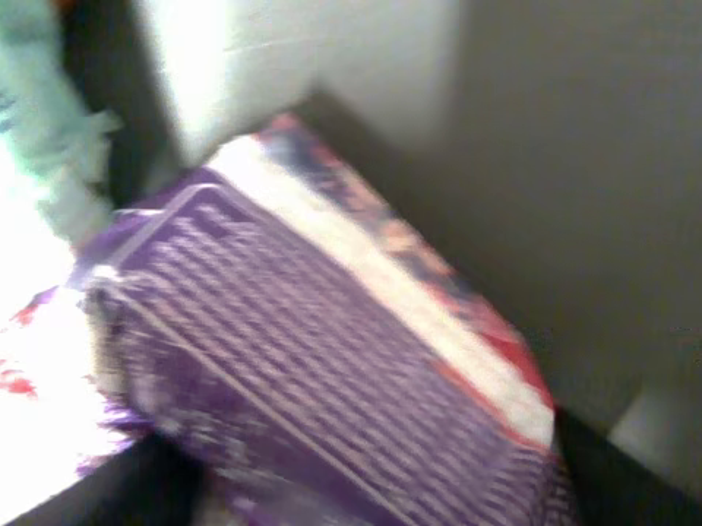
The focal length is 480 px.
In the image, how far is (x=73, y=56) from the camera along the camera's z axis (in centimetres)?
10.2

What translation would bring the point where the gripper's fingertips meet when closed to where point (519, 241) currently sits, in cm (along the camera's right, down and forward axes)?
(3.5, -3.9, 1.0)

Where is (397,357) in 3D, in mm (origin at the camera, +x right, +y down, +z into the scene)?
(8, 15, 78)

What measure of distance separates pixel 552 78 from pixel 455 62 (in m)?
0.020

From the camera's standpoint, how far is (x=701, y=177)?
0.321 ft

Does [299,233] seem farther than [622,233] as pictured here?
No

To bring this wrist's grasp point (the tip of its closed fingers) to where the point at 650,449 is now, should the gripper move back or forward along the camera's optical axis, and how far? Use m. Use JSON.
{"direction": "forward", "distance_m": 0.022}

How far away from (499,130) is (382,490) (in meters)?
0.073

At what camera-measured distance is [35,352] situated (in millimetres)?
75

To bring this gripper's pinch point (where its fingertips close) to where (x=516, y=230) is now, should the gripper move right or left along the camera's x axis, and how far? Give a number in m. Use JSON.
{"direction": "right", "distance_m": 0.034}

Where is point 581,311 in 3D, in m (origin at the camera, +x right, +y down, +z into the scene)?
(0.054, 0.011, 0.108)

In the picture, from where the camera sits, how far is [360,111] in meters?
0.100

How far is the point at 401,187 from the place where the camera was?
104 millimetres

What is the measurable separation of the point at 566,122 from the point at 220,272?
7.6 cm

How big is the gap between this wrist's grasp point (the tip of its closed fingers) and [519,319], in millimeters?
45

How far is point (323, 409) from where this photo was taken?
0.073m

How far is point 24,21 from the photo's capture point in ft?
0.295

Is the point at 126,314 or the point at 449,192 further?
the point at 449,192

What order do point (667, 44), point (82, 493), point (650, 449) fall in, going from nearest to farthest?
1. point (82, 493)
2. point (667, 44)
3. point (650, 449)

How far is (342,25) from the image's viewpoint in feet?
0.314

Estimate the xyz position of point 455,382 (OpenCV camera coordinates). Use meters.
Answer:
(0.018, 0.020, 0.080)

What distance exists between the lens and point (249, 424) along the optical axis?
7.1 centimetres

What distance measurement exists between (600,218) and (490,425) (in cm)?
5.4

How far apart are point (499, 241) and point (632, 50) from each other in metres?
0.046

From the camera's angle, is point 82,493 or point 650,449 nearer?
point 82,493

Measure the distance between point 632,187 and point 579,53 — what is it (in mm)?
30

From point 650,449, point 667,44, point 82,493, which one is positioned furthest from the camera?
point 650,449
